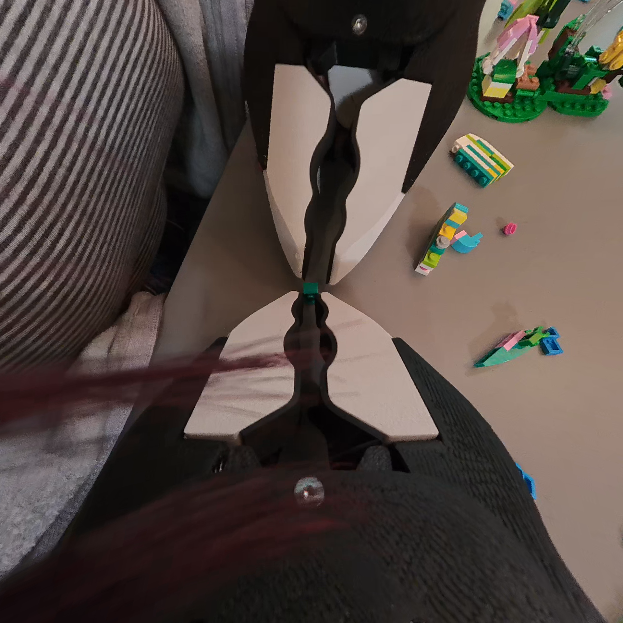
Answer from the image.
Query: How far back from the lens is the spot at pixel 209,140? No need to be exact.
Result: It's roughly 9 in from the lens.
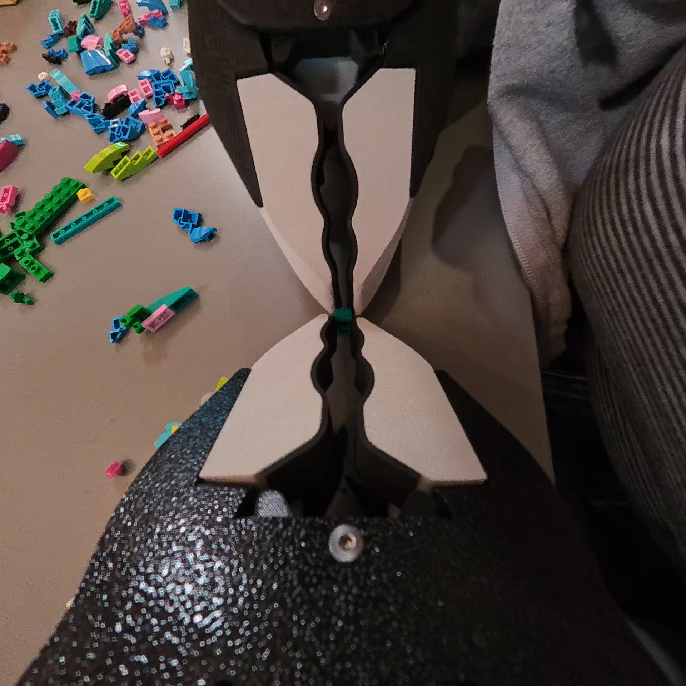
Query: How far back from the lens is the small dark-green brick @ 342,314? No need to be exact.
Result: It's roughly 5 in from the lens.
